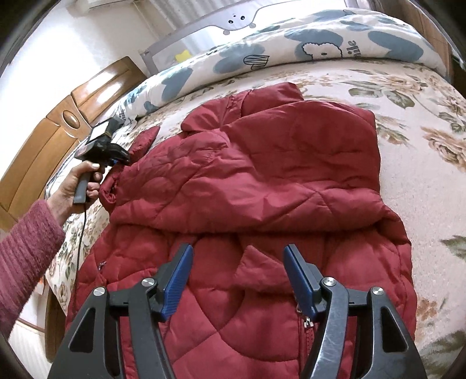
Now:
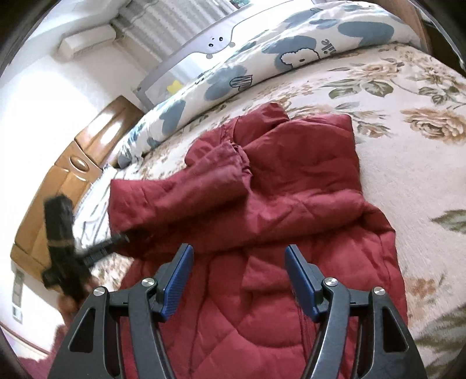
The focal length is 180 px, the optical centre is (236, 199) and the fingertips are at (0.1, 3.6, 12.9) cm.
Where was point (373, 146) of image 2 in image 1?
[391, 152]
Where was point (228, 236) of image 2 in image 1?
[222, 218]
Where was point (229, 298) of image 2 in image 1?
[214, 292]
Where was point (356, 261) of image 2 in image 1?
[373, 270]
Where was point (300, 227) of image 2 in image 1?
[313, 221]
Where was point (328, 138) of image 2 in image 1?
[353, 127]
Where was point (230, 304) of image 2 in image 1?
[214, 300]
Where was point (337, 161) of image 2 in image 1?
[359, 156]
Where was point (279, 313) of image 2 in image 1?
[276, 321]
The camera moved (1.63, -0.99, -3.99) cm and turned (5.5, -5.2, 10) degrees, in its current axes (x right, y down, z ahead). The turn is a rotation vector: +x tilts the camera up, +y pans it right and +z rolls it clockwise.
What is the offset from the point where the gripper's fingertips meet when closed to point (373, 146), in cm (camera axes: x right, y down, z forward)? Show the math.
In image 1: (391, 152)
Lens distortion: too large to triangulate
Depth ~ 20.9 cm
Right of the camera ~ 21.2 cm
Down from the camera ~ -8.1 cm
Offset = (right, down, depth) - fingertips = (21.2, -8.1, 20.9) - (0.1, 3.6, 12.9) = (21.1, -11.7, 8.0) cm
Between the fingers? no
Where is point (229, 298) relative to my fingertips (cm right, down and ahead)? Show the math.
In image 1: (214, 292)
Lens distortion: large, but it mostly cancels out here
Without the rotation = (214, 292) rotated by (-5.5, 5.2, -10) degrees = (248, 316)
Shift in x = 248 - 229 = 19 px
Pixels from centre = 248 - 236 = 12 px
Depth = (focal length * move right - pixels from centre * move ahead) / shift = (180 * 1.63 - 12 * (-3.99)) / 19 = (293.4 - (-47.88)) / 19 = 341.28 / 19 = 18.0 cm
Right of the camera ~ -0.7 cm
Down from the camera ~ 11.1 cm
Offset = (right, down, depth) - fingertips = (-0.7, 11.1, 18.0) - (0.1, 3.6, 12.9) = (-0.8, 7.5, 5.1) cm
Between the fingers? no
